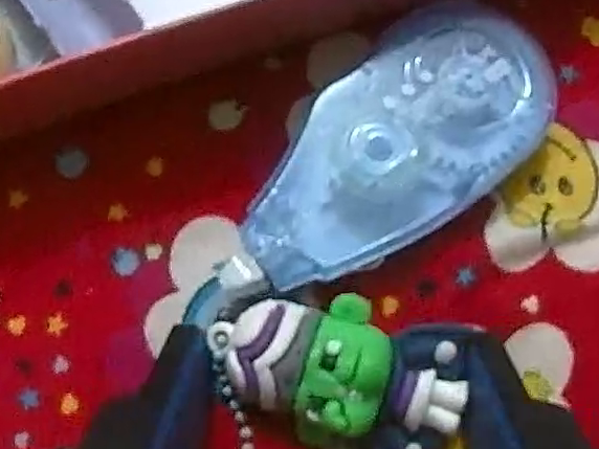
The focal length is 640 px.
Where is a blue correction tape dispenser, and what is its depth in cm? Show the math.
Position in the image: (409, 148)
Edges: (330, 84), (451, 220)
Size in the image = √((451 - 330)² + (220 - 84)²) = 182 px
Actual size ≈ 3.7 cm
Depth = focal length × actual size / size in the image = 640 × 3.7 / 182 = 13.0 cm
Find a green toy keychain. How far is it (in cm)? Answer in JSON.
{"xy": [345, 388], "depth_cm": 10.7}
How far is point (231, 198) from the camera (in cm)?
13.6
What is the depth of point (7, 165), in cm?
13.5
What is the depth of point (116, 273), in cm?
12.9
